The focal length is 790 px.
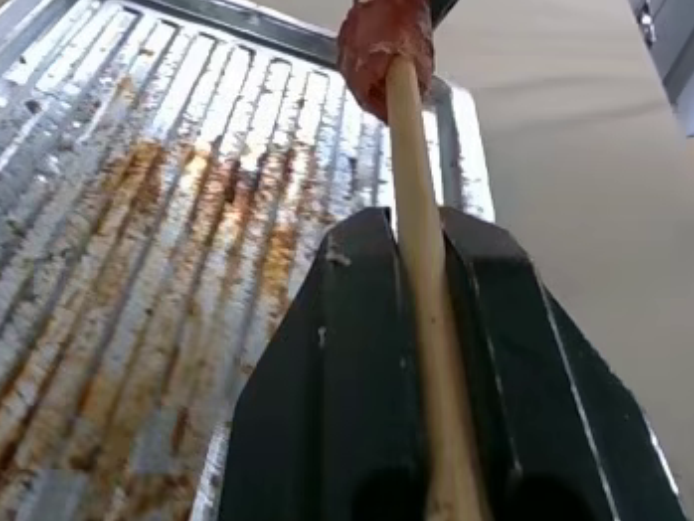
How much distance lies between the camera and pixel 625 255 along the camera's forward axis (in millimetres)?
237

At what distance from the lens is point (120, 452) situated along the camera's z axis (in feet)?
0.445

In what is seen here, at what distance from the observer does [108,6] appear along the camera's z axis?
0.250 metres

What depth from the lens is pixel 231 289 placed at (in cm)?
17.2

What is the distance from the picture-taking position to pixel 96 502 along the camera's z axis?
128mm

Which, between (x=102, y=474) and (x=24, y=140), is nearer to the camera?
(x=102, y=474)

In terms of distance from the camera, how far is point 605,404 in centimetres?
6.7

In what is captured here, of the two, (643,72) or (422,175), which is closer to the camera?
(422,175)

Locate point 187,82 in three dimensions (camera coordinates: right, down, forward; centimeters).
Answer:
(-4.8, -5.3, 23.0)

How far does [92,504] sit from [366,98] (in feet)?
0.269

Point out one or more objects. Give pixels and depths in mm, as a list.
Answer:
- skewer (416, 185): 97 mm

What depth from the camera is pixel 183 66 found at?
0.237m

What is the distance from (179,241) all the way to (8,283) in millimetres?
38

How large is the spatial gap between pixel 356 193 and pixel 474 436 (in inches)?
5.93

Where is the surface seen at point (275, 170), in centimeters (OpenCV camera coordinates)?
(-1.9, -2.4, 21.0)

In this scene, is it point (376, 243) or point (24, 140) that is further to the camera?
point (24, 140)

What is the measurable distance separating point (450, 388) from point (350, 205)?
0.141 meters

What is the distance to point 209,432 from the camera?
0.471 ft
